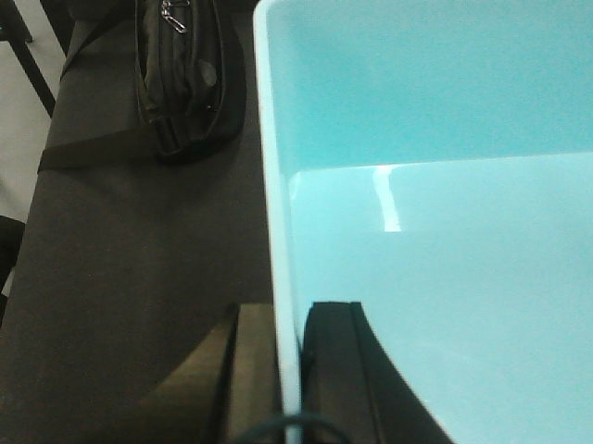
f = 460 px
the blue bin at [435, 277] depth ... 22.2 centimetres
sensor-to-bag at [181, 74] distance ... 49.1 centimetres
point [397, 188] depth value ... 24.1 centimetres
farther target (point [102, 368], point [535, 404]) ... point [102, 368]
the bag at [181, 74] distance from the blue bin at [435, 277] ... 36.9 centimetres
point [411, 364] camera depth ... 21.9 centimetres
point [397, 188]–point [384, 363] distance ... 16.8 centimetres
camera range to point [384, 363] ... 8.2 centimetres
